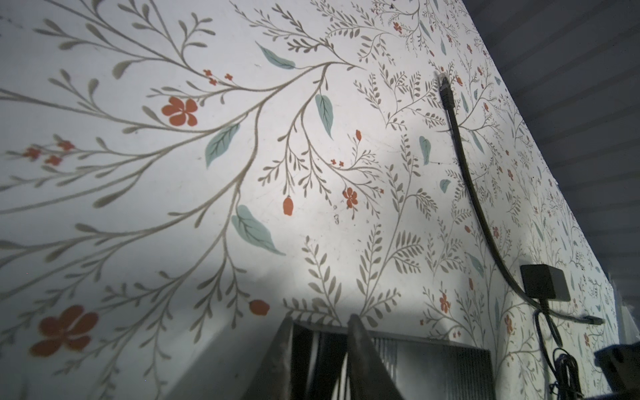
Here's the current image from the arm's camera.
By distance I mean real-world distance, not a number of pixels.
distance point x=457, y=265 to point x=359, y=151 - 13.4 cm
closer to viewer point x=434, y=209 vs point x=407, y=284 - point x=407, y=284
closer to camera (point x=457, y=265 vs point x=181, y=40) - point x=181, y=40
